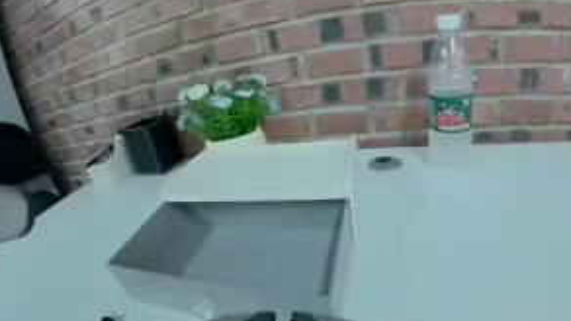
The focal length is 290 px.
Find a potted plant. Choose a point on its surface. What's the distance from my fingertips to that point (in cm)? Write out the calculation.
Where the fingertips would meet: at (266, 311), depth: about 10.7 cm
Potted plant: at (227, 114), depth: about 50.5 cm
Forward = object depth - fingertip depth = 50.5 - 10.7 = 39.8 cm
Right of the fingertips: about -9.2 cm
Down from the fingertips: about -15.4 cm
Straight-line distance = sqrt(forward^2 + right^2 + down^2) = sqrt(39.8^2 + (-9.2)^2 + (-15.4)^2) = 43.7 cm
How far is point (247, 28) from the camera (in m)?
0.54
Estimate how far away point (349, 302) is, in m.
0.26
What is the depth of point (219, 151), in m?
0.47
